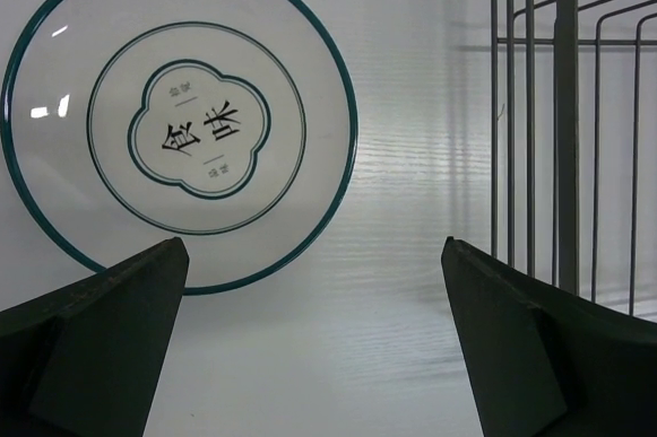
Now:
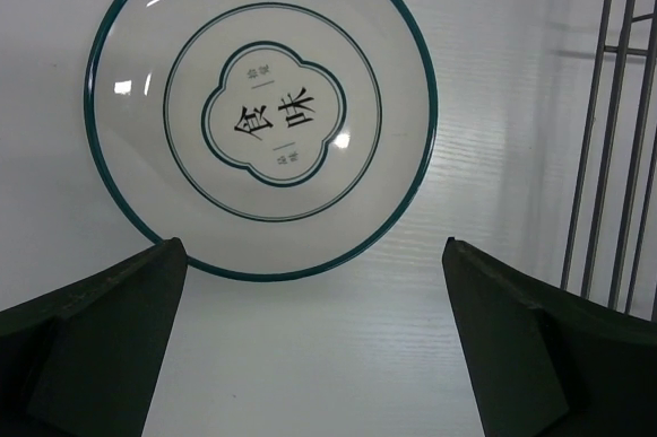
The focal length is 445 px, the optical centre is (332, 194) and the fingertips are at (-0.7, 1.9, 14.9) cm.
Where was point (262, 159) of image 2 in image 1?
[193, 174]
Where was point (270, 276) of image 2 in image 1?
[214, 287]
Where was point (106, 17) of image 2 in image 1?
[17, 48]
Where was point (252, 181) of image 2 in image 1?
[185, 196]
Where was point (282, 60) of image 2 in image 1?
[202, 76]
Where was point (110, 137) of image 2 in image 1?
[32, 163]
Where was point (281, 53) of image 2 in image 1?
[200, 70]
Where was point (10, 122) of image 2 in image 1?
out of view
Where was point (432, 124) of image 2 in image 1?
[353, 124]
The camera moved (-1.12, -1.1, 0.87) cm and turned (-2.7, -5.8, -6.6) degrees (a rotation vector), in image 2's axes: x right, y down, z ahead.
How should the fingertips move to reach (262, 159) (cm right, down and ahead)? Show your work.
Same point in image 1: (193, 174)
Lens distortion: small
Without the rotation = (193, 174) rotated by (2.7, 5.8, 6.6) degrees = (245, 141)
Shift in y = 141 − 159 = -18 px
Pixels from centre = 141 − 194 = -53 px
Depth = (focal length × move down − pixels from centre × move ahead) ÷ shift = (445 × (-1.1) − (-53) × 0.87) ÷ (-18) = (-489.5 − (-46.11)) ÷ (-18) = -443.39 ÷ (-18) = 24.6 cm
Right of the camera = (x − centre x) × depth ÷ focal length = (262 − 332) × 24.6 ÷ 445 = -3.9 cm
Down from the camera = (y − centre y) × depth ÷ focal length = (159 − 194) × 24.6 ÷ 445 = -1.9 cm
From the fingertips = (right, down, depth) − fingertips = (-3.9, -1.9, 24.6) − (-0.7, 1.9, 14.9) = (-3.2, -3.8, 9.7) cm
Between the fingers? no
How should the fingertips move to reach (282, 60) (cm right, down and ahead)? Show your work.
Same point in image 1: (202, 76)
Lens distortion: small
Without the rotation = (202, 76) rotated by (2.7, 5.8, 6.6) degrees = (263, 45)
Shift in x = 263 − 282 = -19 px
Pixels from centre = 263 − 332 = -69 px
Depth = (focal length × move right − pixels from centre × move ahead) ÷ shift = (445 × (-1.12) − (-69) × 0.87) ÷ (-19) = (-498.4 − (-60.03)) ÷ (-19) = -438.37 ÷ (-19) = 23.1 cm
Right of the camera = (x − centre x) × depth ÷ focal length = (282 − 332) × 23.1 ÷ 445 = -2.6 cm
Down from the camera = (y − centre y) × depth ÷ focal length = (60 − 194) × 23.1 ÷ 445 = -7.0 cm
From the fingertips = (right, down, depth) − fingertips = (-2.6, -7.0, 23.1) − (-0.7, 1.9, 14.9) = (-1.9, -8.9, 8.2) cm
Between the fingers? no
